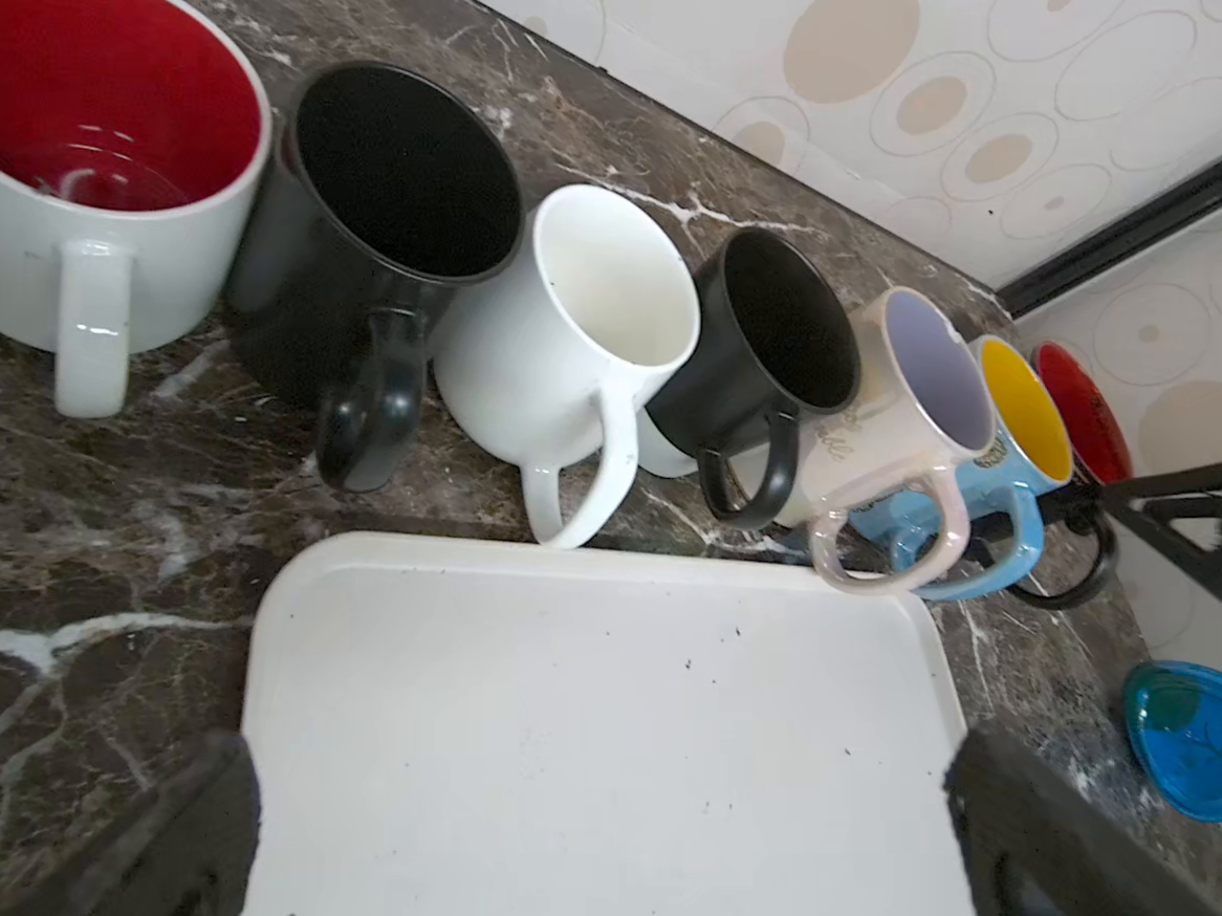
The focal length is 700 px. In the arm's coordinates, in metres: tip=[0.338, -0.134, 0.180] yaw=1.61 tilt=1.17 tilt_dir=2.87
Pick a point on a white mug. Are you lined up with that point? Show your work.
White mug: at (915, 426)
Spot straight below the gripper: (272, 850)
Error right in the picture ≈ 0.213 m
Error up in the picture ≈ 0.152 m
Picture right, in the arm's axes = (cos(yaw), sin(yaw)) = (cos(1.61), sin(1.61)) = (-0.039, 0.999)
Picture up, in the arm's axes = (-sin(yaw), cos(yaw)) = (-0.999, -0.039)
Move = error right × picture right + error up × picture up = 0.213 × (-0.039, 0.999) + 0.152 × (-0.999, -0.039) = (-0.160, 0.207) m
Goal = tip + move = (0.338, -0.134) + (-0.160, 0.207) = (0.178, 0.073) m
Length of the move = √((-0.160)² + 0.207²) = 0.262 m
Lined up (within 0.02 m)? 0.262 ≥ 0.02, so no
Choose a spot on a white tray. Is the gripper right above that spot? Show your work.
White tray: at (601, 766)
Spot straight below the gripper: (272, 850)
Error right in the picture ≈ 0.115 m
Error up in the picture ≈ 0.029 m
Picture right, in the arm's axes = (cos(yaw), sin(yaw)) = (cos(1.61), sin(1.61)) = (-0.039, 0.999)
Picture up, in the arm's axes = (-sin(yaw), cos(yaw)) = (-0.999, -0.039)
Move = error right × picture right + error up × picture up = 0.115 × (-0.039, 0.999) + 0.029 × (-0.999, -0.039) = (-0.033, 0.114) m
Goal = tip + move = (0.338, -0.134) + (-0.033, 0.114) = (0.305, -0.020) m
Length of the move = √((-0.033)² + 0.114²) = 0.119 m
Lined up (within 0.02 m)? 0.119 ≥ 0.02, so no
